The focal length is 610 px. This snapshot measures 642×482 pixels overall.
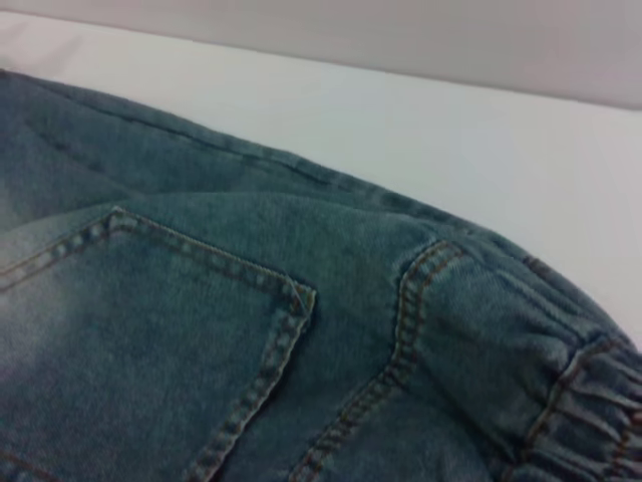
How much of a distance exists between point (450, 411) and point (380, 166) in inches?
5.41

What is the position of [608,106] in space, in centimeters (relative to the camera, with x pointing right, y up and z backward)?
(14.3, 6.9, -31.2)

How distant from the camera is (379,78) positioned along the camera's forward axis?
13.87 inches

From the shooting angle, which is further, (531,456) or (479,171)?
(479,171)

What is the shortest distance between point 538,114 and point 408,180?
7.6 centimetres

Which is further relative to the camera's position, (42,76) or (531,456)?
(42,76)

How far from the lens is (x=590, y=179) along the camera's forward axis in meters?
0.29

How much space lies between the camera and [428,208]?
293 millimetres

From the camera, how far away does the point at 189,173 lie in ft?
1.09

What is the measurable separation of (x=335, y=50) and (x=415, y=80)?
0.175ft

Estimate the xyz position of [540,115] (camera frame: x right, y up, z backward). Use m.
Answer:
(0.109, 0.065, -0.315)

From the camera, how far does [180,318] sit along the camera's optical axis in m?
0.26

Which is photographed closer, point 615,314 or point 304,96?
point 615,314

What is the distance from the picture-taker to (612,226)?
0.898 ft

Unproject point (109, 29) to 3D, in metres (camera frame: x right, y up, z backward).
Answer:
(-0.152, 0.149, -0.429)

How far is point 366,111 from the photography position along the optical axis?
340 millimetres

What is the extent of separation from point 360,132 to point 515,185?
3.48 inches

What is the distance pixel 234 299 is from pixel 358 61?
17.7 cm

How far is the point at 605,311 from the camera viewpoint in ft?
0.80

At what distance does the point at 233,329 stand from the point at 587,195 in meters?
0.17

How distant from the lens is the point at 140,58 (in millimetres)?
404
